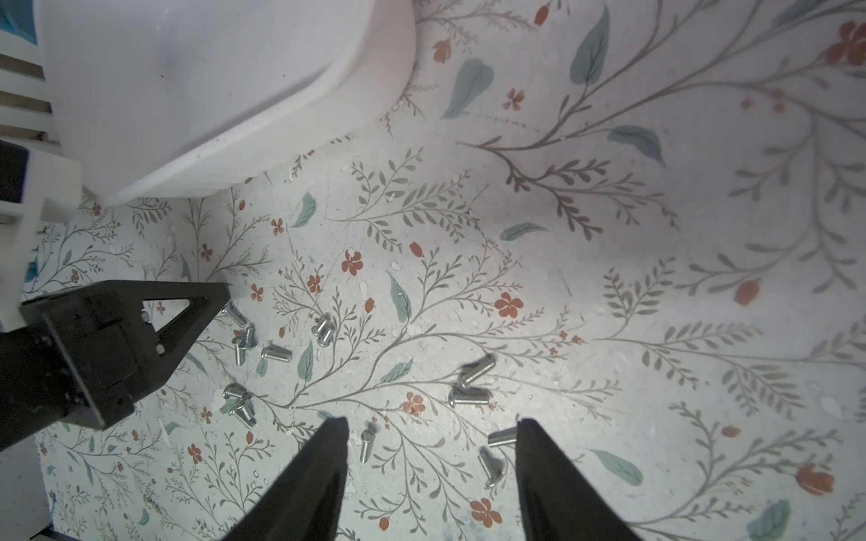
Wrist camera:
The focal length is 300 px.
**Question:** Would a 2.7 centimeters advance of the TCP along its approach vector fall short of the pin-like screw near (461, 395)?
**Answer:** yes

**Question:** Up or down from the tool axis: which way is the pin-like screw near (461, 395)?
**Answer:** down

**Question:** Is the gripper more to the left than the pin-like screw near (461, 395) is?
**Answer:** yes

